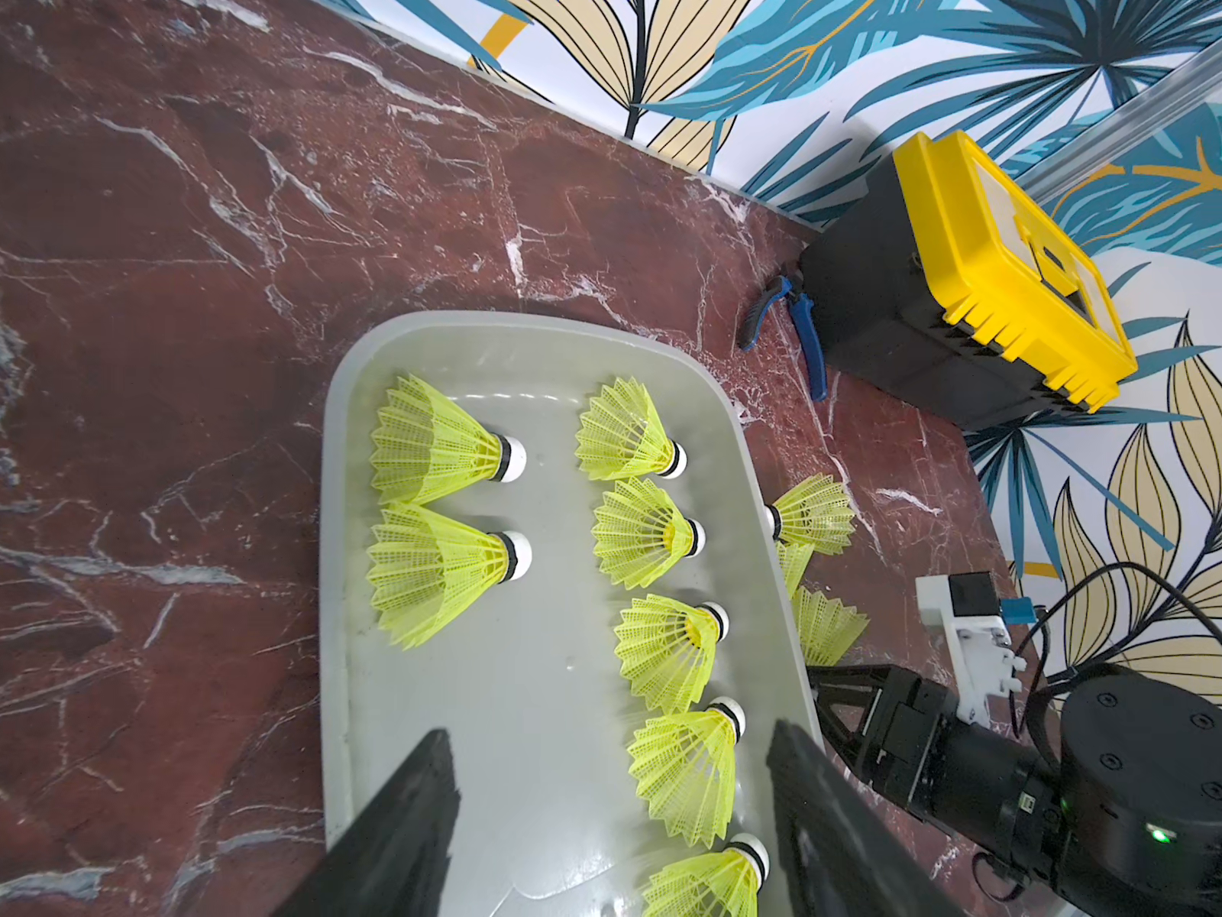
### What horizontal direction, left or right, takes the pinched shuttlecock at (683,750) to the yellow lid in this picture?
Right.

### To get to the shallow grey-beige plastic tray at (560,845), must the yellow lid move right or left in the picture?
Left.

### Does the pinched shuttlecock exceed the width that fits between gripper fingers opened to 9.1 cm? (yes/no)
No.

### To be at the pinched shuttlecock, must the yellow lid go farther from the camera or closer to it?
Closer.

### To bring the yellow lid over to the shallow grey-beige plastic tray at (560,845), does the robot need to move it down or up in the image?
Down.

